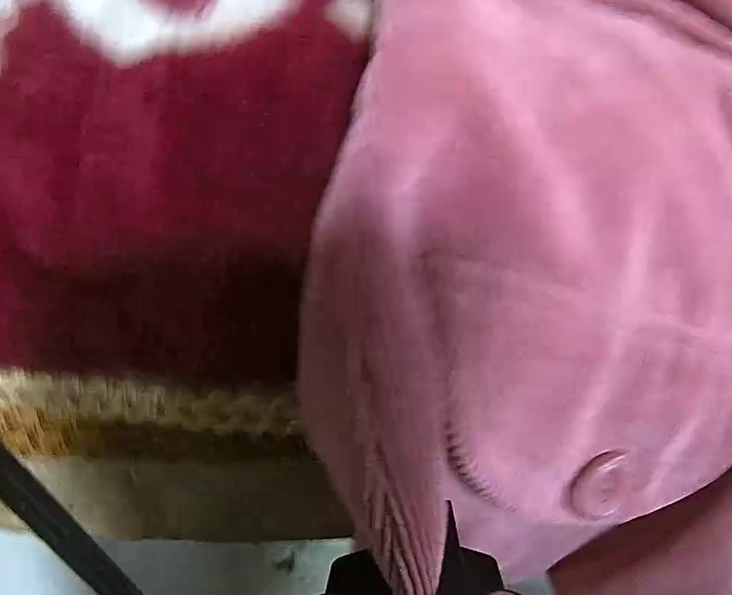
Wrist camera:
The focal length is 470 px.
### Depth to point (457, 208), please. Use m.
0.082 m.

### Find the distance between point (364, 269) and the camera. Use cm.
8.0 cm.

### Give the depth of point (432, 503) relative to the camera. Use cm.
7.4 cm.

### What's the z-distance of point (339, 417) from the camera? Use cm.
8.0 cm.

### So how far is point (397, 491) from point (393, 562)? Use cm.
1.4 cm.

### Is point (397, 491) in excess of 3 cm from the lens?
Yep.

